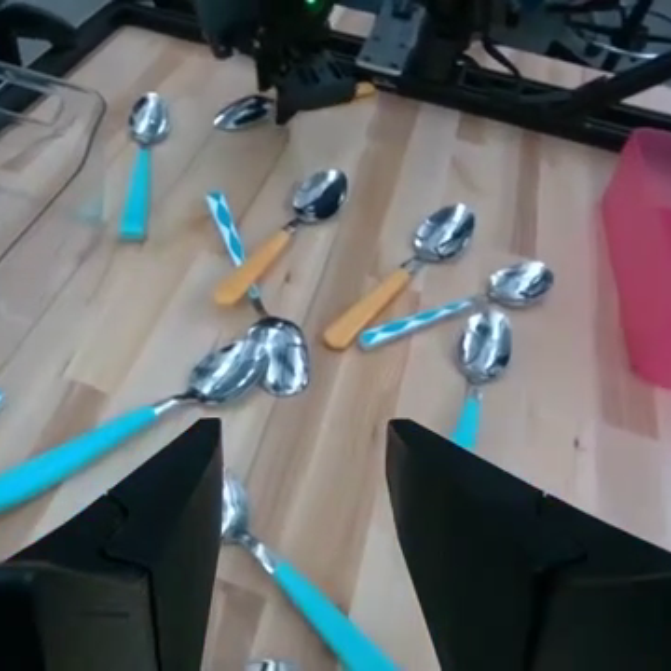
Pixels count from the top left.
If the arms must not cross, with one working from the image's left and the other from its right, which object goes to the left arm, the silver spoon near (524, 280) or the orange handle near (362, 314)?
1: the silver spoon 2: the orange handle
2
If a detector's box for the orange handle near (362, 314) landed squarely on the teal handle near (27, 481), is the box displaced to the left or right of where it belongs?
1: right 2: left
2
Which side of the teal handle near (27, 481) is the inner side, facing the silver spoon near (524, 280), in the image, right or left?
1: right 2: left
1
